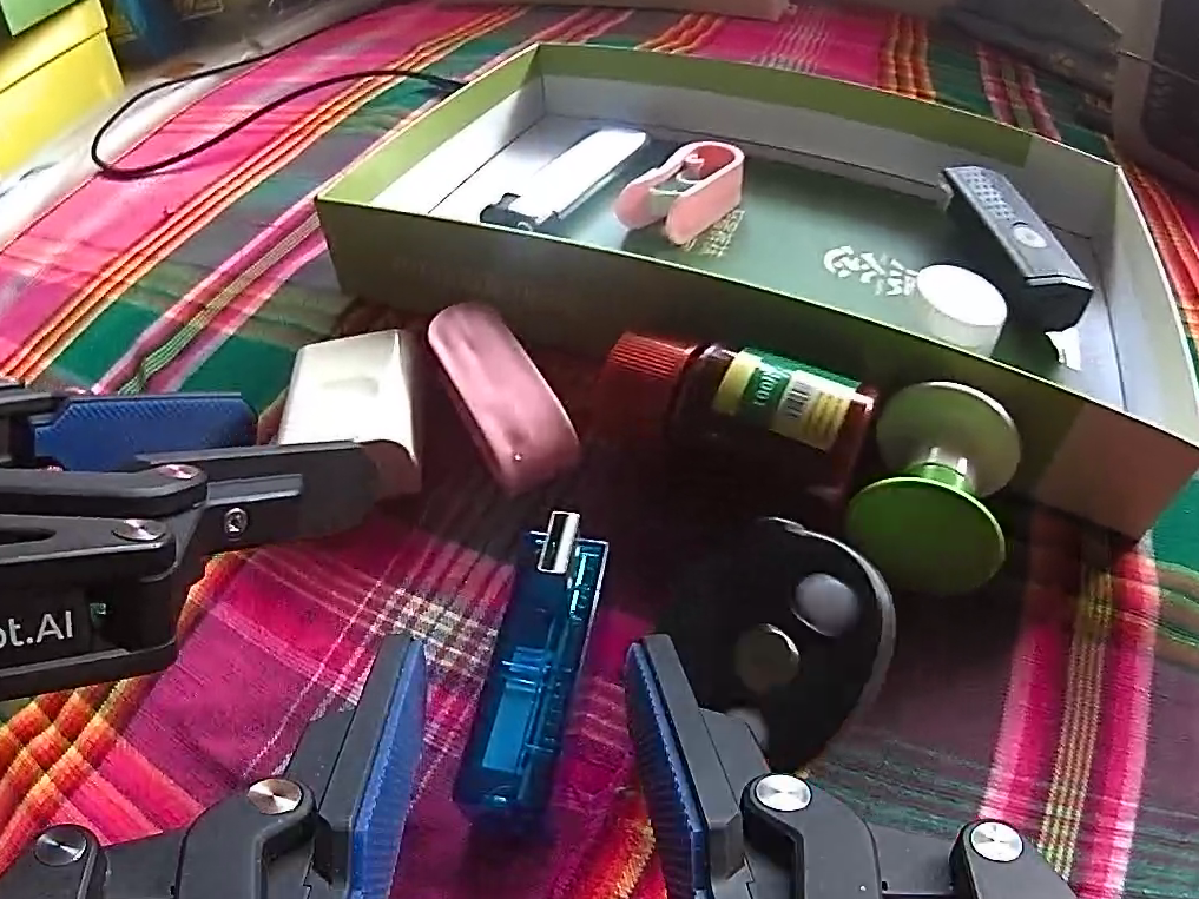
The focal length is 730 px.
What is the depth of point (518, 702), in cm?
11.3
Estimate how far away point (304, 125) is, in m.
0.324
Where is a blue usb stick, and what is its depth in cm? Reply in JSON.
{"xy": [507, 766], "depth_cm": 10.6}
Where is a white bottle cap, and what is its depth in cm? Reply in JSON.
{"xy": [966, 309], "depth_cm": 15.8}
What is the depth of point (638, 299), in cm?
16.2
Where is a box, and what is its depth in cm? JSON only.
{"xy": [808, 271], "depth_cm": 20.1}
